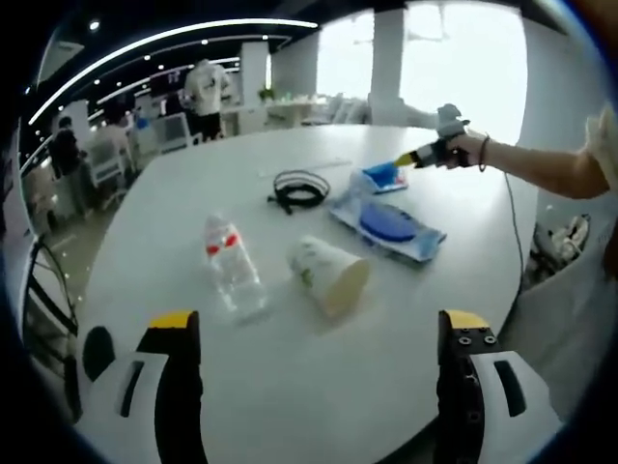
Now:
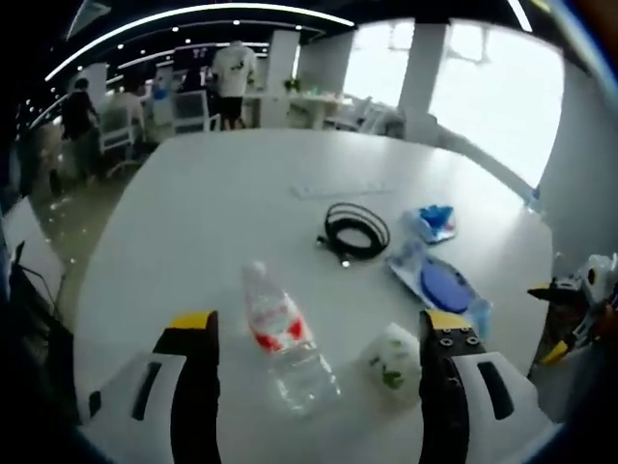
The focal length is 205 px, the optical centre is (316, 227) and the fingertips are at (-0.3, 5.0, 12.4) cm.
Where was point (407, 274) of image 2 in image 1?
[345, 214]
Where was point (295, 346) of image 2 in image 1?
[231, 252]
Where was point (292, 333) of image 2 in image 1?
[228, 242]
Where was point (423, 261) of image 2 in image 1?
[364, 205]
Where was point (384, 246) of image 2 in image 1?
[325, 196]
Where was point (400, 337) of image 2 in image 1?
[311, 242]
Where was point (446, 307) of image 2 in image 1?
[385, 235]
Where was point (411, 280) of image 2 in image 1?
[349, 218]
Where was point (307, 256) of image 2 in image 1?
[260, 213]
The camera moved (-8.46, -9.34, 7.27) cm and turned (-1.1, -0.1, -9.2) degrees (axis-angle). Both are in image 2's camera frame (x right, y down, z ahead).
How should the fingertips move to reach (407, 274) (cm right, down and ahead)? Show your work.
In image 1: (345, 214)
Lens distortion: too large to triangulate
Depth ≈ 29.0 cm
Right of the camera ≈ 13.9 cm
Down from the camera ≈ 7.2 cm
From the fingertips = (right, down, depth) − fingertips = (13.9, 7.2, 29.0) − (-0.3, 5.0, 12.4) = (14.2, 2.2, 16.6) cm
Would the fingertips close on that exact spot? no
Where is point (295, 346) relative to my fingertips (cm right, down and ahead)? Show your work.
In image 1: (231, 252)
Lens distortion: too large to triangulate
Depth ≈ 14.9 cm
Right of the camera ≈ -1.7 cm
Down from the camera ≈ 9.9 cm
From the fingertips = (right, down, depth) − fingertips = (-1.7, 9.9, 14.9) − (-0.3, 5.0, 12.4) = (-1.4, 4.9, 2.5) cm
Would the fingertips close on that exact spot? no
